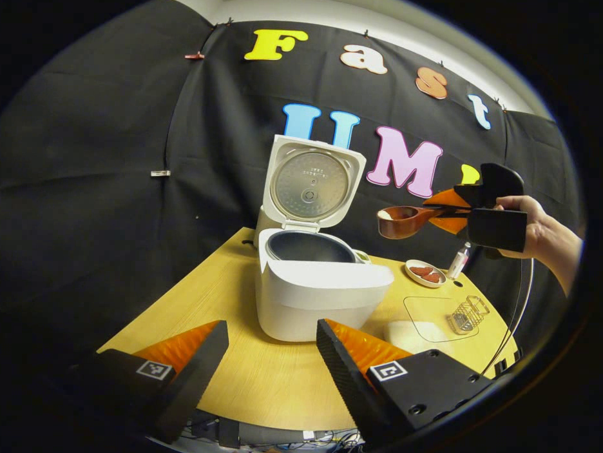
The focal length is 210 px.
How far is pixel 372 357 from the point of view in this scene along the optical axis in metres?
0.087

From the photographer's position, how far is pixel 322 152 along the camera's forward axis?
46.5 cm

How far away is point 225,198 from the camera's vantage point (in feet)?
2.866

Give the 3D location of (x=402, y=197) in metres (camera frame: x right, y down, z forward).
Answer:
(0.474, -0.150, 0.868)

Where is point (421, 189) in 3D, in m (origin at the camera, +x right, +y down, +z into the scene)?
(0.579, -0.199, 0.851)

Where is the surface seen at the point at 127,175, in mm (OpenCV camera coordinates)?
(-648, -229, 545)

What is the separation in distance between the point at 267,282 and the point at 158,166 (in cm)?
79.5

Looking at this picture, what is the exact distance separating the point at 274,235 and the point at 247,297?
7.28 inches

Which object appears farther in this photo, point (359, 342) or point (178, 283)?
point (178, 283)

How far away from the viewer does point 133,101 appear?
418 mm

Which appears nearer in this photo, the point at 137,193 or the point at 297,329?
the point at 297,329

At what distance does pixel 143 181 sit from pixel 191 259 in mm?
506

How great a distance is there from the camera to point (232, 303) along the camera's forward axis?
420 millimetres

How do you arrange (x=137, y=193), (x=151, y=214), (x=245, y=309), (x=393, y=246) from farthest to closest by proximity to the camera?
1. (x=393, y=246)
2. (x=151, y=214)
3. (x=137, y=193)
4. (x=245, y=309)

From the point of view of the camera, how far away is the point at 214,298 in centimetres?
41.9

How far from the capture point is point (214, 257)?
0.607 meters

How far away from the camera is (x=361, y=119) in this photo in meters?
0.760

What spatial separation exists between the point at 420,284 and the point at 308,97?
0.984m

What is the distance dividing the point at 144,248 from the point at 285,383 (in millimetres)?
848

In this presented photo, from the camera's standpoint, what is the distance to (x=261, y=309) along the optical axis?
33.2cm

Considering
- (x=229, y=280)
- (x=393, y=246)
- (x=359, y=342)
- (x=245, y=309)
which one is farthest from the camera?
(x=393, y=246)

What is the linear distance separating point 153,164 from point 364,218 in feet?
3.158

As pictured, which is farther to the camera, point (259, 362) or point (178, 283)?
point (178, 283)
